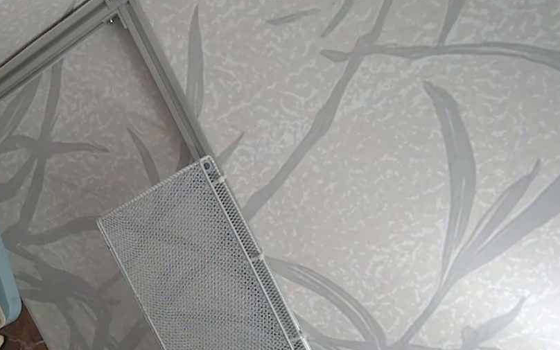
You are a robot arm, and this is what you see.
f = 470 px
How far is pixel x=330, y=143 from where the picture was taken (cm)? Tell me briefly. The distance from the camera to pixel x=330, y=143 is 76.0 cm.
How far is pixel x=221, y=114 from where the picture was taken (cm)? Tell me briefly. The distance from the camera to pixel x=221, y=114 is 74.7 cm.
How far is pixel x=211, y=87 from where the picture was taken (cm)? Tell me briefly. The distance from the camera to pixel x=211, y=87 is 74.3 cm.
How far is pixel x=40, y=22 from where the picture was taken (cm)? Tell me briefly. The distance from the camera to pixel x=40, y=22 is 65.8 cm.
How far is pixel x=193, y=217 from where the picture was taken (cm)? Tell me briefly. The distance from the camera to pixel x=193, y=217 is 69.7 cm.
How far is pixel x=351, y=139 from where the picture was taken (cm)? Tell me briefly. The distance from the camera to pixel x=351, y=139 is 76.1 cm.
